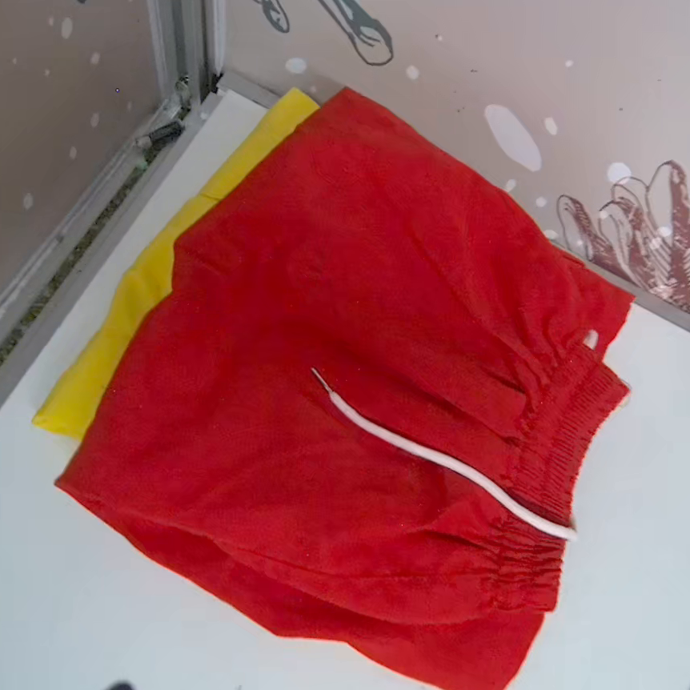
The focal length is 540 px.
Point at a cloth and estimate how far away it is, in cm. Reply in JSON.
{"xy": [366, 267], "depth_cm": 30.9}
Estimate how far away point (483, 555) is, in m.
0.296
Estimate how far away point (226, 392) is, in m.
0.276
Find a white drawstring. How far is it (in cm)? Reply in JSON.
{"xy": [392, 438], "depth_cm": 29.9}
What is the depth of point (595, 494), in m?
0.405
